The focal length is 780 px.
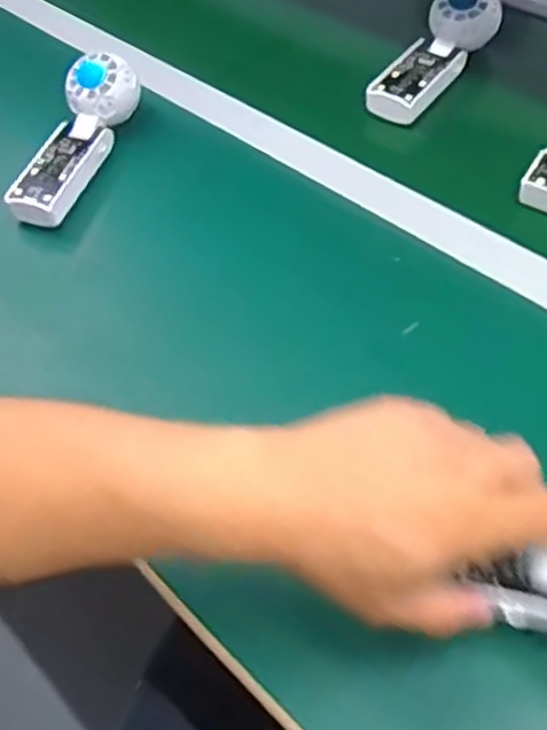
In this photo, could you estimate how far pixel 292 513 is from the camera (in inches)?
13.82

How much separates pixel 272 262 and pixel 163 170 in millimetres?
127

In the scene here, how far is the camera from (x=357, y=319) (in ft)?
1.955

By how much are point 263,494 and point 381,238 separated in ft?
0.935

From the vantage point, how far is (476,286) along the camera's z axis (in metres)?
0.568

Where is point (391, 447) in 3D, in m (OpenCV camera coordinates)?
(0.052, 0.033, 0.361)

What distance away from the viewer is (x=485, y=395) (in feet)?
1.904

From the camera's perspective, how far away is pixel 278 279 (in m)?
0.594

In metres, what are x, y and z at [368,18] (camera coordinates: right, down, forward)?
(0.202, -0.729, 1.549)

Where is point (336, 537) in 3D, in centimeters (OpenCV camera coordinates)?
(2.6, 7.1, 35.3)

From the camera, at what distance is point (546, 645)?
1.356 feet

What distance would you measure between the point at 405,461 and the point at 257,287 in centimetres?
26.9

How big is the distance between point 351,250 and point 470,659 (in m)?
0.283

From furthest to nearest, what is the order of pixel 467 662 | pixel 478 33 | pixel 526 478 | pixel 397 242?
pixel 478 33 > pixel 397 242 > pixel 467 662 > pixel 526 478

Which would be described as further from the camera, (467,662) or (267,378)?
(267,378)

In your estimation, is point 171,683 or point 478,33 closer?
point 171,683

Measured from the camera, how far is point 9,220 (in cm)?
61.0

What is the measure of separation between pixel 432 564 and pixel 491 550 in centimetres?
2.5

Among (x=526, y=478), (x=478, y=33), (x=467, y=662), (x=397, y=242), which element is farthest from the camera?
(x=478, y=33)

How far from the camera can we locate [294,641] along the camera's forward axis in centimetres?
42.1

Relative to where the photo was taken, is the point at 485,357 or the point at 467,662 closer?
the point at 467,662

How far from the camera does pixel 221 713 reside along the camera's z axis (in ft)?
2.008

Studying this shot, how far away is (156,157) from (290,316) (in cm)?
17.9
